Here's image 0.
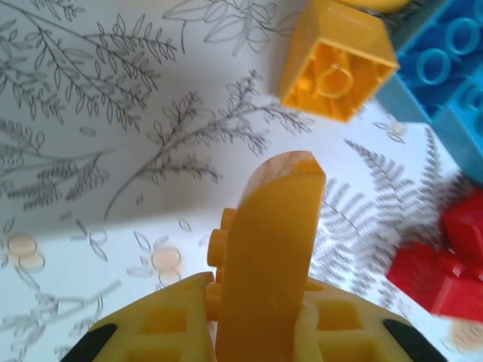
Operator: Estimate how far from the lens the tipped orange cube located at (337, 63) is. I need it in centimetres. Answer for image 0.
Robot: Approximately 10.5 centimetres.
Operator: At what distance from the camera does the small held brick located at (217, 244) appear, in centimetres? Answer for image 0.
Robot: I'd say 8.6 centimetres.
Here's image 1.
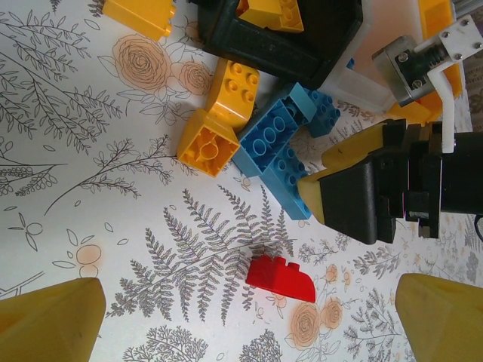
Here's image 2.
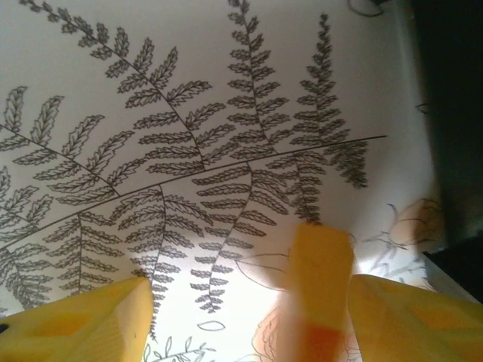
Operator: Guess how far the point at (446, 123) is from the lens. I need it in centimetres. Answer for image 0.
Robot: The point at (446, 123) sits about 13.2 centimetres away.
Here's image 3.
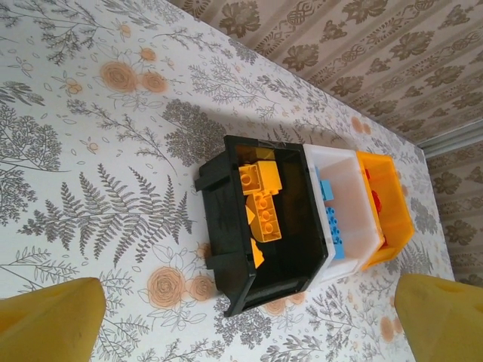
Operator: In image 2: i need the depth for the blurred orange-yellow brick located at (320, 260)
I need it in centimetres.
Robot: The camera is 9.0 centimetres from the blurred orange-yellow brick located at (320, 260).
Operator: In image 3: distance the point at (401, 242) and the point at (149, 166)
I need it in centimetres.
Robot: About 43.2 centimetres, straight-line.
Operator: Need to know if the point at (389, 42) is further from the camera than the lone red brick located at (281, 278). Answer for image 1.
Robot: Yes
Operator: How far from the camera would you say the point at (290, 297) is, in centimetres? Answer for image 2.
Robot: Close to 9.5 centimetres.
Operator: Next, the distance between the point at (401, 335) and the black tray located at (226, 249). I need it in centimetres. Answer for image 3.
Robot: Roughly 42.2 centimetres in a straight line.
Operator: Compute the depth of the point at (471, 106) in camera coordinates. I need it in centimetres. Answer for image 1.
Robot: About 71.2 centimetres from the camera.
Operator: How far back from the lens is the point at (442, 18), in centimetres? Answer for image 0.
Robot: 11.2 centimetres or so.
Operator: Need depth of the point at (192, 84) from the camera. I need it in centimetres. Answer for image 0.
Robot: 11.9 centimetres, roughly.
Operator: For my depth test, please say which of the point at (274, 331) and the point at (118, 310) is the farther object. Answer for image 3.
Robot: The point at (274, 331) lies farther out.
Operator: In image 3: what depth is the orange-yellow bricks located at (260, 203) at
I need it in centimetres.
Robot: Its depth is about 38.5 centimetres.
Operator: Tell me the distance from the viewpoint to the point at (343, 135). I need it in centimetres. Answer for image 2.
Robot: It's 8.3 centimetres away.
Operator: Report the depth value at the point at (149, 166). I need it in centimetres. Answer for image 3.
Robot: It's about 32.5 centimetres away.
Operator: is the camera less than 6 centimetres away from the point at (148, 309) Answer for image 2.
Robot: No
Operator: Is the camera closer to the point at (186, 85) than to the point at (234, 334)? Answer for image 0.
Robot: No
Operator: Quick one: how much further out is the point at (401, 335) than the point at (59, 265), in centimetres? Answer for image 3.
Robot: Roughly 27.2 centimetres.
